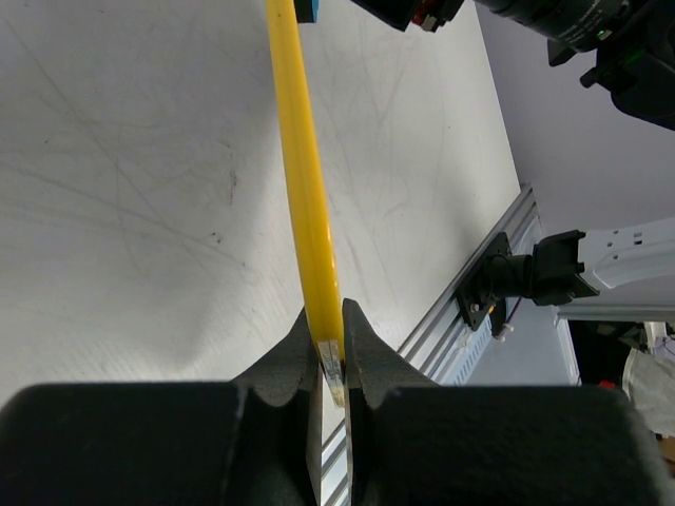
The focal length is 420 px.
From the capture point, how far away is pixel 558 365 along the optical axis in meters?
0.891

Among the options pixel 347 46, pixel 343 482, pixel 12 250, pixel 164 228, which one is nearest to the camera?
pixel 12 250

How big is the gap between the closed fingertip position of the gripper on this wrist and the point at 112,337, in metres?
0.166

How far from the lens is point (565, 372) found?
3.042 ft

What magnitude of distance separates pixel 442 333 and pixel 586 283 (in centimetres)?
18.8

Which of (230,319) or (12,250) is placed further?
(230,319)

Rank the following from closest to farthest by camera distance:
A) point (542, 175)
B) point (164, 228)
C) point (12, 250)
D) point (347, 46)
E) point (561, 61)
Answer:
1. point (12, 250)
2. point (164, 228)
3. point (561, 61)
4. point (347, 46)
5. point (542, 175)

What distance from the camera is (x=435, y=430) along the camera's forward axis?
0.031 meters

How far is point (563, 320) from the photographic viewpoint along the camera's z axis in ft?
3.077

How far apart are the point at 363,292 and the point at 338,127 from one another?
0.166 meters

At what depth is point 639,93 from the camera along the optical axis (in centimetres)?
26.7

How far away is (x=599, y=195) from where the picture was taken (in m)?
0.776

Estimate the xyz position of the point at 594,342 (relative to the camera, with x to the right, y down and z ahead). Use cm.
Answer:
(117.4, 38.1, 189.4)

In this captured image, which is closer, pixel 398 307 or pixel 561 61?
pixel 561 61

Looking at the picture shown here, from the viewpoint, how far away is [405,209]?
48.9 centimetres

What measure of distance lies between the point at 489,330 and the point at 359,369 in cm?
60.8

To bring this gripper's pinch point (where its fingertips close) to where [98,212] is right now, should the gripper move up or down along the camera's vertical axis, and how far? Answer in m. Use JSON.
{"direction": "up", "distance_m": 0.045}

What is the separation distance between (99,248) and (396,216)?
1.022ft

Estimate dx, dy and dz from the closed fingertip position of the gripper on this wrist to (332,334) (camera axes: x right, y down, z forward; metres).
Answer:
(0.000, -0.002, -0.065)

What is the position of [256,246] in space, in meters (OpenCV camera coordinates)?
(-0.066, -0.011, 0.326)

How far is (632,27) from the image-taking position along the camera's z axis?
0.255 meters

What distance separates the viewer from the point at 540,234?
865 millimetres

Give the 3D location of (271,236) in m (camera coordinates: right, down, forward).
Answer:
(-0.056, -0.019, 0.338)

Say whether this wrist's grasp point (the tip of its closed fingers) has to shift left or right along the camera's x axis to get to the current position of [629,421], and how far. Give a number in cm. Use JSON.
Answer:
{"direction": "right", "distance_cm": 2.4}

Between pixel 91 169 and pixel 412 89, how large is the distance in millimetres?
401

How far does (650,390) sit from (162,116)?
2066 millimetres

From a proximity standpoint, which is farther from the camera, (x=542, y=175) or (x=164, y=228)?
(x=542, y=175)
